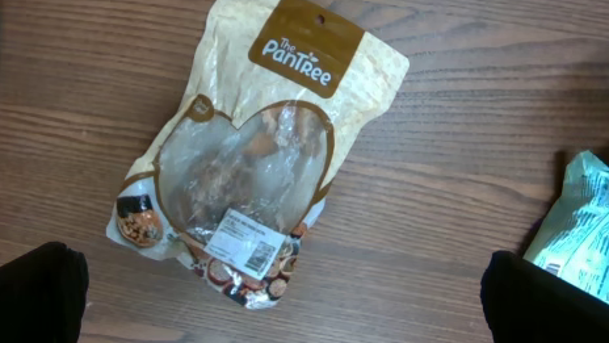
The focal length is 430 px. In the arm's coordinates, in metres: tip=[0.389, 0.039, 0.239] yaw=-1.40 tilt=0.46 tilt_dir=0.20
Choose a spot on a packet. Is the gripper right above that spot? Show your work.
Packet: at (297, 76)
Spot straight below the gripper: (283, 165)
Error right in the image ≈ 0.010 m
Error up in the image ≈ 0.063 m
Image right, in the arm's axes = (cos(yaw), sin(yaw)) = (cos(-1.40), sin(-1.40)) = (0.170, -0.985)
Image up, in the arm's axes = (-sin(yaw), cos(yaw)) = (0.985, 0.170)
Move = error right × image right + error up × image up = 0.010 × (0.170, -0.985) + 0.063 × (0.985, 0.170) = (0.064, 0.001) m
Target = tip + move = (0.389, 0.039) + (0.064, 0.001) = (0.453, 0.040) m
Distance to move = √(0.064² + 0.001²) = 0.064 m
Lined up (within 0.02 m)? 0.064 ≥ 0.02, so no
